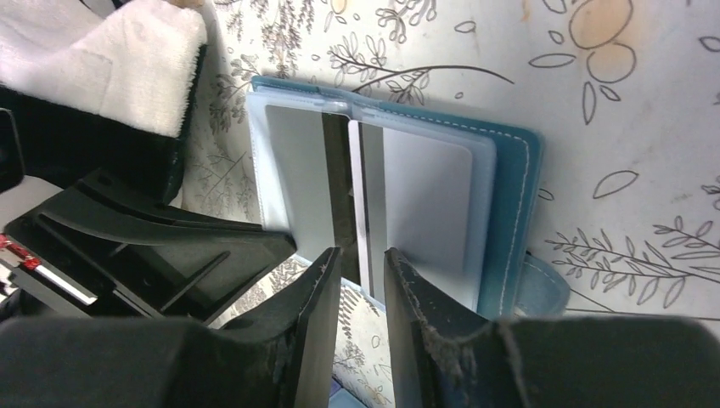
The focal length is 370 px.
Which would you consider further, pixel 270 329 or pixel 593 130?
pixel 593 130

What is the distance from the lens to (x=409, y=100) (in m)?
0.13

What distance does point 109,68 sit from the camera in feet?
0.68

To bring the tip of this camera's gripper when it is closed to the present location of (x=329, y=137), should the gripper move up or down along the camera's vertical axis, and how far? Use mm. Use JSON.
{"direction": "up", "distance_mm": 48}

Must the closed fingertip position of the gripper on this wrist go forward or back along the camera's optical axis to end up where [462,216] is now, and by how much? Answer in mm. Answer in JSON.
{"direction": "back", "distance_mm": 28}

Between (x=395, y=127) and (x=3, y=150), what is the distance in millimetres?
203

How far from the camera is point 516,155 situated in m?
0.10

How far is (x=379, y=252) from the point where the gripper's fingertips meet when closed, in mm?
13

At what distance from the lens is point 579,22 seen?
86 millimetres

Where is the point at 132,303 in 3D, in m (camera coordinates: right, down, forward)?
(-0.119, 0.049, 0.188)

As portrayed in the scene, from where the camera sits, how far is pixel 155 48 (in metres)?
0.21

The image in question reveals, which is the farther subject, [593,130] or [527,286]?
[527,286]

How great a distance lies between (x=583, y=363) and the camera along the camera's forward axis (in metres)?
0.03

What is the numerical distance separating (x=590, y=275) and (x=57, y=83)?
0.27 metres

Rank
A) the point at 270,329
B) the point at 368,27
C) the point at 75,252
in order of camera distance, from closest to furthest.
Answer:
the point at 270,329
the point at 368,27
the point at 75,252

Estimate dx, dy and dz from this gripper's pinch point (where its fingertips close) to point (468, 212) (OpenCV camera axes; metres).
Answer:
(0.035, -0.017, -0.030)

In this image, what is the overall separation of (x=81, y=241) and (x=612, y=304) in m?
0.22

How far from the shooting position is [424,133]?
0.391ft

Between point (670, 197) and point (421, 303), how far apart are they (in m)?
0.06

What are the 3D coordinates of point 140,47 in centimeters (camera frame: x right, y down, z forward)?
(-12.8, -9.2, 20.8)

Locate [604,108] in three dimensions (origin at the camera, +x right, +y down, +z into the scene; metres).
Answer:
(0.058, -0.024, 0.088)

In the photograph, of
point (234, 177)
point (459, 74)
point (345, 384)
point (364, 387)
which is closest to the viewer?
point (459, 74)

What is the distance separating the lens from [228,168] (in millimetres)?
289

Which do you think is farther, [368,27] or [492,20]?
[368,27]

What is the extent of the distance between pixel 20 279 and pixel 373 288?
16.5 cm

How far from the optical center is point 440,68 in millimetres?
118

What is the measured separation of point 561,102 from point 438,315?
64 millimetres
